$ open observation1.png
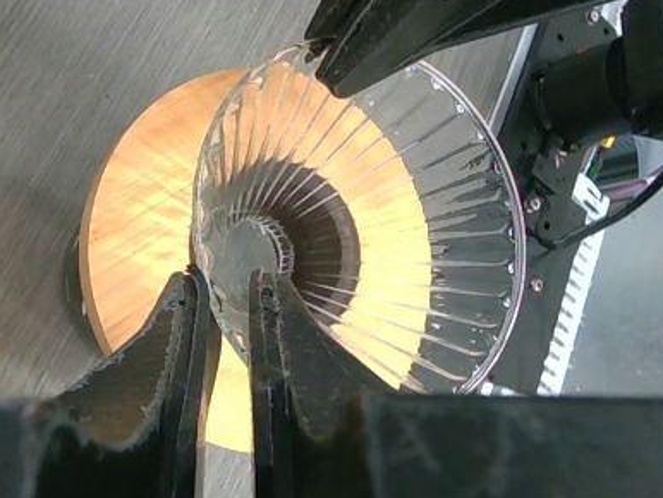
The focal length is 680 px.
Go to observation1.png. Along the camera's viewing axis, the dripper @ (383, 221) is 21.4 cm out.
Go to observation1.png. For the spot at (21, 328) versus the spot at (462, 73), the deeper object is the spot at (462, 73).
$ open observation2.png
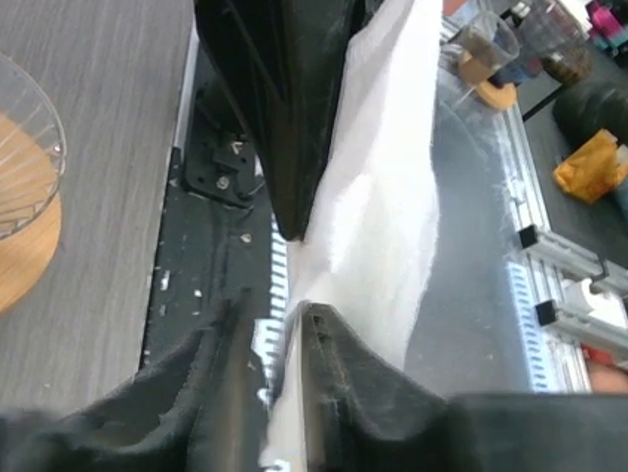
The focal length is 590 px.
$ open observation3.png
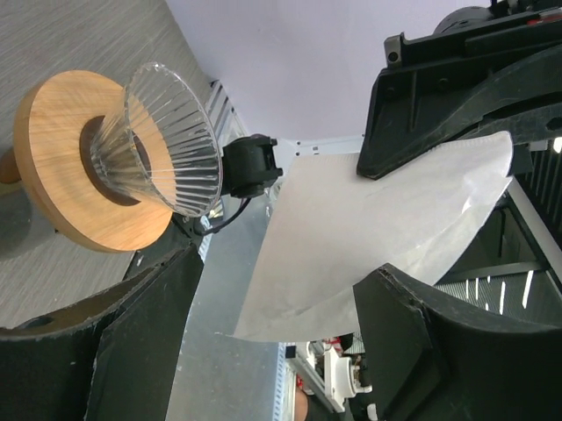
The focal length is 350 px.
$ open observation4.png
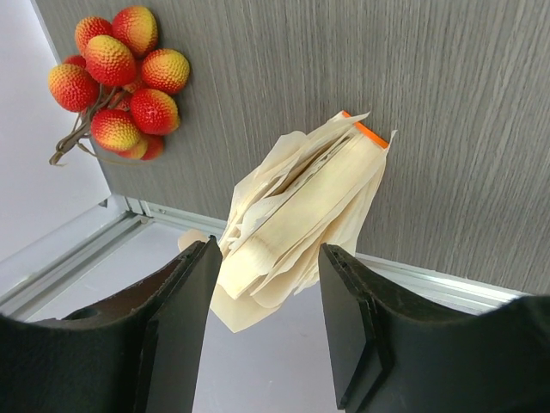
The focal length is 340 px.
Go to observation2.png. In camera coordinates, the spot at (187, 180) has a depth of 49.6 cm.
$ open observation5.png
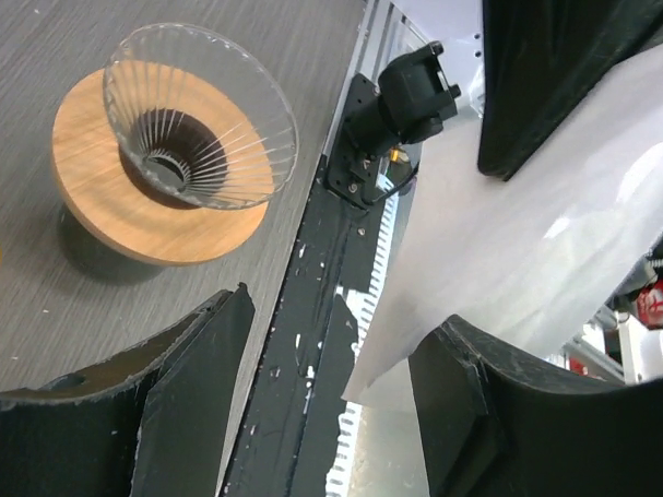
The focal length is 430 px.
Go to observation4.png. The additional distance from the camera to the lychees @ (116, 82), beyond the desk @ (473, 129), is 5.0 cm.
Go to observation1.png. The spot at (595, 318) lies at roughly 50.8 cm from the camera.
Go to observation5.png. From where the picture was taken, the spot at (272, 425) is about 38.4 cm away.
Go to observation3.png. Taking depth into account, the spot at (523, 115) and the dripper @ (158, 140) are 23.8 cm apart.
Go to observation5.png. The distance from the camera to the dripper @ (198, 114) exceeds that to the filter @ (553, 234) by 13.5 cm.
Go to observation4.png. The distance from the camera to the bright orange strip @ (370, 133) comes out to 25.0 cm.
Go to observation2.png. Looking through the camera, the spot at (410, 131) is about 14.3 cm away.
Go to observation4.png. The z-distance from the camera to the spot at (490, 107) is 21.1 cm.
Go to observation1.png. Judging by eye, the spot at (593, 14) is 52.7 cm from the camera.
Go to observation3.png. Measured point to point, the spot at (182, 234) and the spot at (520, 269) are 438.3 cm apart.
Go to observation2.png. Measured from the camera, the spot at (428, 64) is 14.1 cm away.
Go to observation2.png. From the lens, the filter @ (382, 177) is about 14.3 cm away.
